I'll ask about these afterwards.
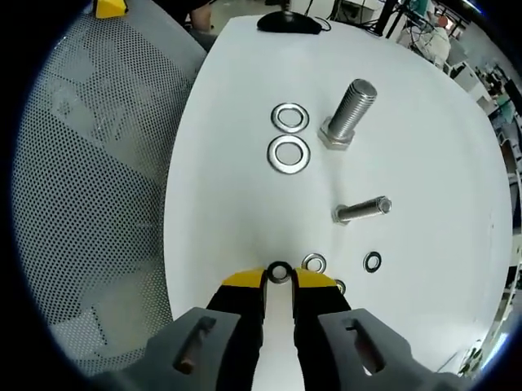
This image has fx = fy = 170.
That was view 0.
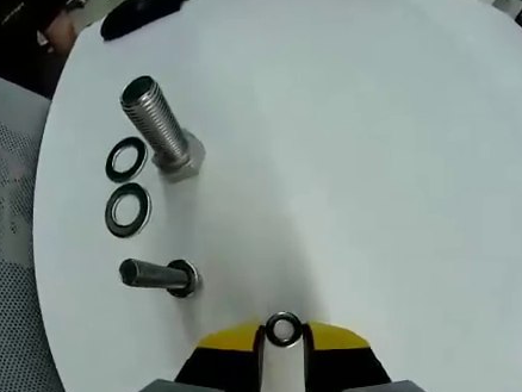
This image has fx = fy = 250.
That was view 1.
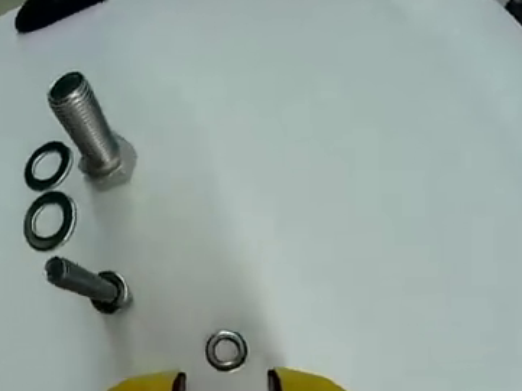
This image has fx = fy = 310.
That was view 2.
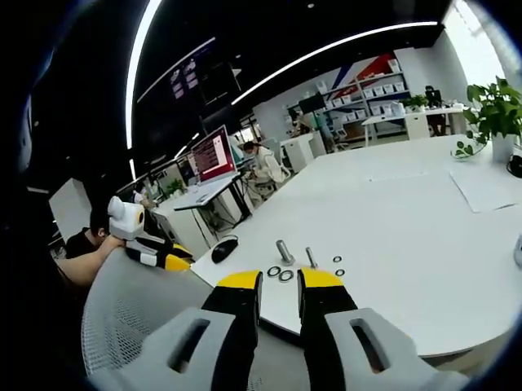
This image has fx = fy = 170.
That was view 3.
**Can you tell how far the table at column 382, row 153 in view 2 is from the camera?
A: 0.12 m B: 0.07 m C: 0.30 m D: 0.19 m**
D

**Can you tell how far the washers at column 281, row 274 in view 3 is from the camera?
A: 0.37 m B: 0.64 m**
A

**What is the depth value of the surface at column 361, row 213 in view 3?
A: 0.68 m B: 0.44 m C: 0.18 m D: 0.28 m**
B

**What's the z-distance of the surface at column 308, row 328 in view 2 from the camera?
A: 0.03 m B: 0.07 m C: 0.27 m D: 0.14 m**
D

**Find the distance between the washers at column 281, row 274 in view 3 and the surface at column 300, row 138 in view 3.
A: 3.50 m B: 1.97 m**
A

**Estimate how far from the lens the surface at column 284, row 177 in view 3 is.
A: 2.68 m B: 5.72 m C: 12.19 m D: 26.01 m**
A

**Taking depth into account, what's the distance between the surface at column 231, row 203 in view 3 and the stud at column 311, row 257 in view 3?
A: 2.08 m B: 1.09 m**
A

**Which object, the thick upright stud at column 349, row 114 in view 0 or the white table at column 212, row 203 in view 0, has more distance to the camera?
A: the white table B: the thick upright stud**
A

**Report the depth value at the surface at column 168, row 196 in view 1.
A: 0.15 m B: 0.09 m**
A

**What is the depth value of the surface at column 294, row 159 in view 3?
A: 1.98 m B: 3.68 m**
B

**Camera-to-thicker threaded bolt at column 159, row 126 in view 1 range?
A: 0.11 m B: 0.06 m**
A

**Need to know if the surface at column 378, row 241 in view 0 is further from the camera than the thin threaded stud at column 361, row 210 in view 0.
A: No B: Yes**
B

